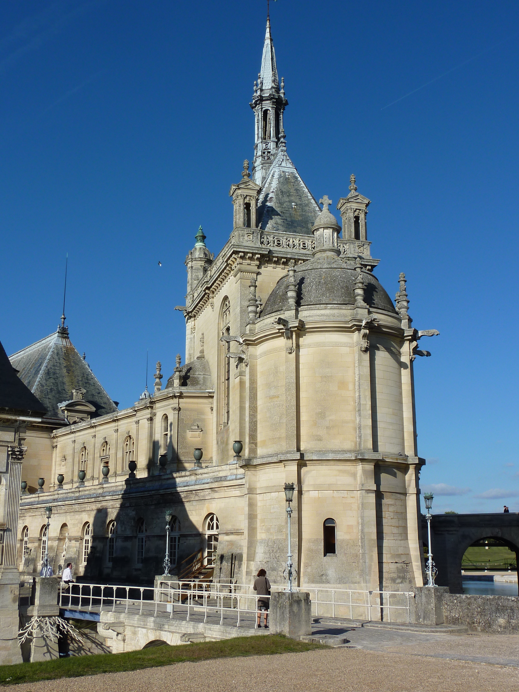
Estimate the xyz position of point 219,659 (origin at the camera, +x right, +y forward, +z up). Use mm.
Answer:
(-774, 14310, -6077)

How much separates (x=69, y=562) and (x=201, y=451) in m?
9.85

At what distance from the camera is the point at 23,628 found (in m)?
23.4

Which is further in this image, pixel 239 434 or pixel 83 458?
pixel 83 458

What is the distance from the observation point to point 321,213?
30960 mm

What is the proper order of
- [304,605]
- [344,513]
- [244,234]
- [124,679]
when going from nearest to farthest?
[124,679] < [304,605] < [344,513] < [244,234]

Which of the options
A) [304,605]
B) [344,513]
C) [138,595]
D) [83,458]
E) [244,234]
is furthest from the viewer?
[83,458]

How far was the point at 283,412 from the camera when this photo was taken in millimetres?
26395

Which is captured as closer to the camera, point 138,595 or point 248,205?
point 138,595

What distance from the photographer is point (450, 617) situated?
19.8 metres

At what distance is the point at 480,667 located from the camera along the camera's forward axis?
13.3 m

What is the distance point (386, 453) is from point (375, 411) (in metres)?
1.52

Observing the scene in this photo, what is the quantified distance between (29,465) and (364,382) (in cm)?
3742

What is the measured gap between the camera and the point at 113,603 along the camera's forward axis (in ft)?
91.0

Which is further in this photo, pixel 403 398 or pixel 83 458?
pixel 83 458

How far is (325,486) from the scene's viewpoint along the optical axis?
2523 cm

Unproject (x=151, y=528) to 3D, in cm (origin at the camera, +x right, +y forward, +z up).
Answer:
(-500, 3421, -842)

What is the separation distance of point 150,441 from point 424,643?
96.4ft

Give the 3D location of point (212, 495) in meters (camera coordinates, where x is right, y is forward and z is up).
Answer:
(-1.94, 30.49, -6.17)

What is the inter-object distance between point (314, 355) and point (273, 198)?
18.0m

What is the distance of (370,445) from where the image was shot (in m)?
25.5

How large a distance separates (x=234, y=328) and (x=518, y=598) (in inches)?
853

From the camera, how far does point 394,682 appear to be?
11.7 metres
